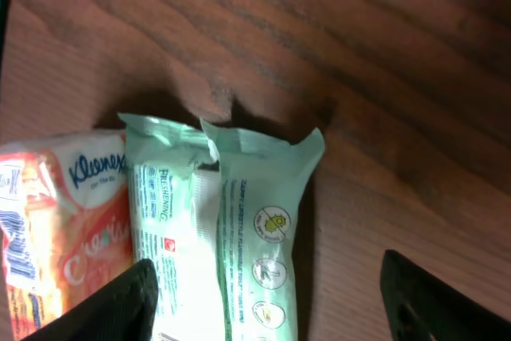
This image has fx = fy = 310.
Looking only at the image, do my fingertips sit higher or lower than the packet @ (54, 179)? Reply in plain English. In the image, the fingertips appear lower than the packet @ (54, 179).
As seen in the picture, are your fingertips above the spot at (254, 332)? Yes.
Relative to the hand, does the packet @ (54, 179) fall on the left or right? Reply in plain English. The side of the gripper that the packet @ (54, 179) is on is the left.
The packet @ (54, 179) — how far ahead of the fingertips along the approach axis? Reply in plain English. Measured along the approach axis, the fingertips are short of the packet @ (54, 179) by 1.1 centimeters.
